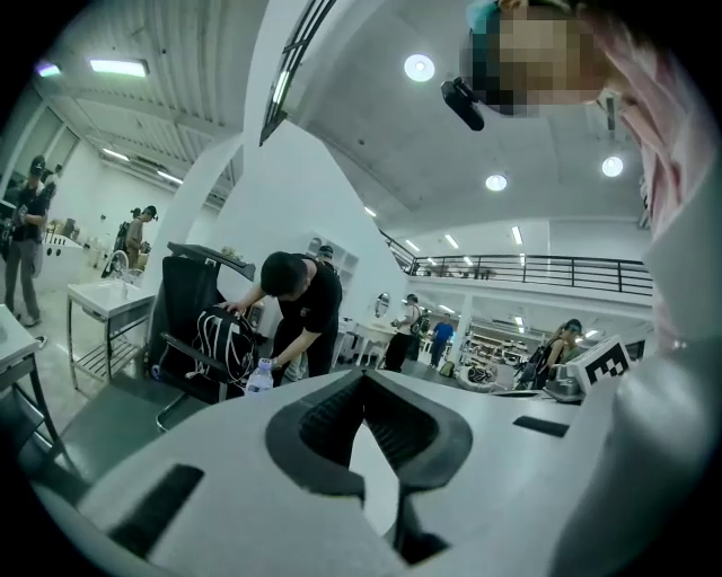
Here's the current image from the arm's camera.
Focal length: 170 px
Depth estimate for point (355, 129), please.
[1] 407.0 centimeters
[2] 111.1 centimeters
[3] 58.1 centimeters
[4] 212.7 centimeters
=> 1
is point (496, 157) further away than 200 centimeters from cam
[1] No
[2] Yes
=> 2
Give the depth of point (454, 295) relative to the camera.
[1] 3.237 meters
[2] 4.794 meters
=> 2
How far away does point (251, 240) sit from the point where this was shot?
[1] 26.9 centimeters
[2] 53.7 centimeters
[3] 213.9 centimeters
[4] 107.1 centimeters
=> 3
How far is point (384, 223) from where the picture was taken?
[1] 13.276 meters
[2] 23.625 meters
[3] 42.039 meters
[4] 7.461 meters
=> 4
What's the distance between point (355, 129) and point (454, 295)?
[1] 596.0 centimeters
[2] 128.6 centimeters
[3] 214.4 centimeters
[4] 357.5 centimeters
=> 1
